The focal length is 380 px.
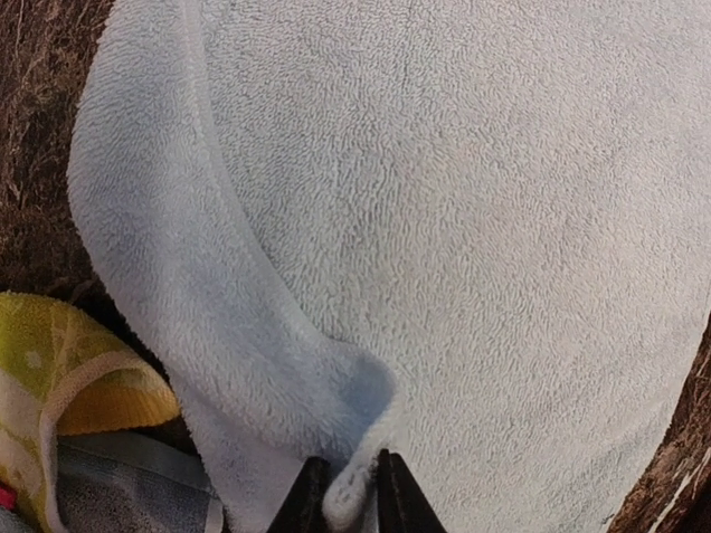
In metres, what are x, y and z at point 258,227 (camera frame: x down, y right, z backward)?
(-0.012, -0.031, -0.119)

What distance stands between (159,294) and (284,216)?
45mm

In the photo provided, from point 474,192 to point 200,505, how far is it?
0.15 m

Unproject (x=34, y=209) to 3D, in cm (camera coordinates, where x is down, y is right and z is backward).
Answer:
(-2.4, -13.2, -11.8)

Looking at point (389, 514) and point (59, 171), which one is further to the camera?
point (59, 171)

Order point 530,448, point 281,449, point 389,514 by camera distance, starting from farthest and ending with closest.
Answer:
1. point 530,448
2. point 281,449
3. point 389,514

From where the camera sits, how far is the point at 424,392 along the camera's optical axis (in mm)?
129

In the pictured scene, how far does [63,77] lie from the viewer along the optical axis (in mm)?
109

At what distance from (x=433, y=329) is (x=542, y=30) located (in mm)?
113

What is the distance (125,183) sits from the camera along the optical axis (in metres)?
0.09

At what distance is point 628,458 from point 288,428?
6.26 inches

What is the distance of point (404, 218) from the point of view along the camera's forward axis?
119mm

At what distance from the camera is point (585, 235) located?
0.12 meters

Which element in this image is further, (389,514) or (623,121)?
(623,121)

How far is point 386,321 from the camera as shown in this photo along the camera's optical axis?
125 mm

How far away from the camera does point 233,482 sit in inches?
4.69

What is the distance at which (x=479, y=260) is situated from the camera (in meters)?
0.12

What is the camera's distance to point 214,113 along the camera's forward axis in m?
0.11

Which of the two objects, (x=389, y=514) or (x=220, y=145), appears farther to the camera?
(x=220, y=145)

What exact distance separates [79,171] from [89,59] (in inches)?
2.49

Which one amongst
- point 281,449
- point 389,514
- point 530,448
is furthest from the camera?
point 530,448

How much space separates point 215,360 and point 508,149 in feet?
0.37

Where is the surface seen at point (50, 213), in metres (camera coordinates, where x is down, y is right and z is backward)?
(-0.021, -0.121, -0.118)
